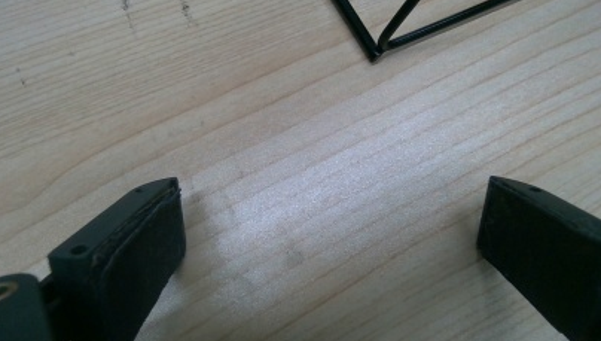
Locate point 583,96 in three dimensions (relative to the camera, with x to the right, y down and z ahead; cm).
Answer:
(10.0, -2.6, 11.4)

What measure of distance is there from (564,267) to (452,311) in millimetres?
39

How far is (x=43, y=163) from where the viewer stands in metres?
0.109

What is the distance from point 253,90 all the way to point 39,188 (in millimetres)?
79

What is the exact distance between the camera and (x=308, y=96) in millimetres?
115

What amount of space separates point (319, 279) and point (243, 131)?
5.4cm

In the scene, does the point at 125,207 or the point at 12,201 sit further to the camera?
the point at 12,201

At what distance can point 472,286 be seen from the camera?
3.81 inches

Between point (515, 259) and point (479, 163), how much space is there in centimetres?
4.0

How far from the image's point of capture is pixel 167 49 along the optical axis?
0.397 feet

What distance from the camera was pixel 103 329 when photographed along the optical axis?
2.28 inches

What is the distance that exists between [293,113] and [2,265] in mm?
104

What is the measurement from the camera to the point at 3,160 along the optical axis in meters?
0.109

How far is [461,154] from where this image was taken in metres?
0.109

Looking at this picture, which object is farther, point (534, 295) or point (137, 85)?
point (137, 85)

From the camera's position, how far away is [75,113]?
11.4cm

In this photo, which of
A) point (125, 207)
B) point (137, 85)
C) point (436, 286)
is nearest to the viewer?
point (125, 207)

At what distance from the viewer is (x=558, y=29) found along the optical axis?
0.402 feet

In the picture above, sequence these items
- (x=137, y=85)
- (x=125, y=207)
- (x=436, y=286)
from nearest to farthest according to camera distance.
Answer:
(x=125, y=207), (x=436, y=286), (x=137, y=85)

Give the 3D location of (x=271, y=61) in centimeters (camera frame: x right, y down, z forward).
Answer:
(-1.1, -4.0, 11.9)

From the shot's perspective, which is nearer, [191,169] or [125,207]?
[125,207]

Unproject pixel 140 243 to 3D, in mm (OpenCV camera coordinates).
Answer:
(-34, 15, 68)
